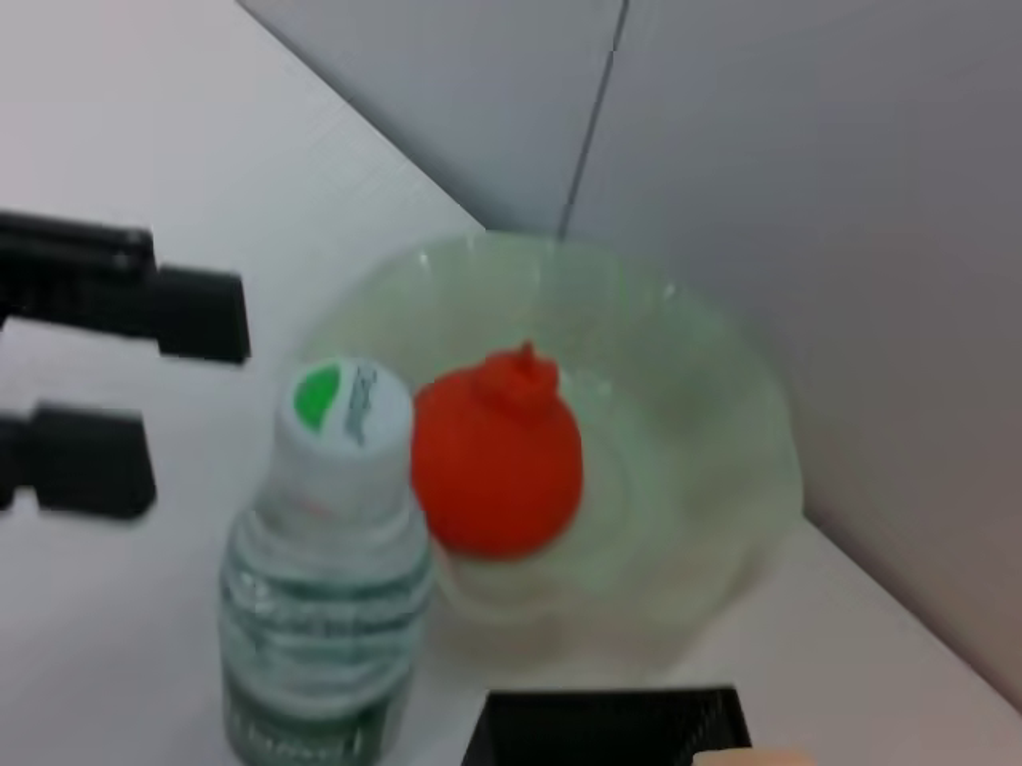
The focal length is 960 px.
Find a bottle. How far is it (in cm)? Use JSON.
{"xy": [324, 573], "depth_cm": 24.3}
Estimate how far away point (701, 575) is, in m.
0.380
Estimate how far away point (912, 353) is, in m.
0.411
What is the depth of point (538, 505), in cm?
39.0
